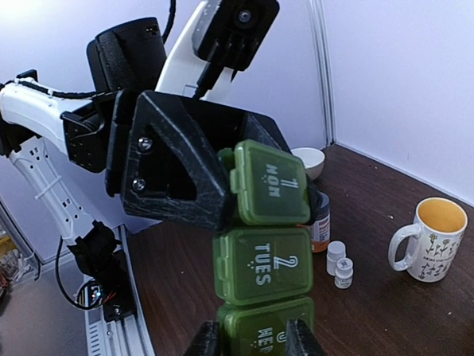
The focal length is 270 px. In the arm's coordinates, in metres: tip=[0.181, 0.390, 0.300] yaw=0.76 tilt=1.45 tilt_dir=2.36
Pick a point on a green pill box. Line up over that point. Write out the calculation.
Green pill box: pixel (262, 264)
Going straight down, the gripper lands at: (257, 334)
Offset right in the picture ≈ 0.007 m
Offset up in the picture ≈ 0.014 m
Picture right, in the arm's axes = (cos(yaw), sin(yaw)) = (cos(0.76), sin(0.76)) = (0.725, 0.689)
Picture up, in the arm's axes = (-sin(yaw), cos(yaw)) = (-0.689, 0.725)
Move = offset right × picture right + offset up × picture up = 0.007 × (0.725, 0.689) + 0.014 × (-0.689, 0.725) = (-0.005, 0.015) m
Target = tip + move = (0.181, 0.390) + (-0.005, 0.015) = (0.176, 0.405) m
Distance to move = √((-0.005)² + 0.015²) = 0.016 m
Lined up before the move (within 0.02 m)? 0.016 < 0.02, so yes
